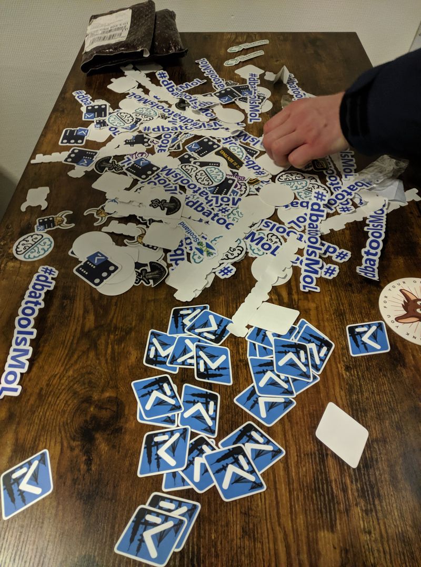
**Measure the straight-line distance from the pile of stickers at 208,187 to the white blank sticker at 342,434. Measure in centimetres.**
38.8 cm

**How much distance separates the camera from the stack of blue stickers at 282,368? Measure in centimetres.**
56.0 cm

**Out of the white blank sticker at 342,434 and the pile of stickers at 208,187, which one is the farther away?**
the pile of stickers

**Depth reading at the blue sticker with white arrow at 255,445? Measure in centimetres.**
51.4 cm

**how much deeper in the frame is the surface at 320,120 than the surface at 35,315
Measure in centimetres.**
9.1 cm

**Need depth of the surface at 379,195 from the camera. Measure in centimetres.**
72.3 cm

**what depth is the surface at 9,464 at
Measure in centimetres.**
50.5 cm

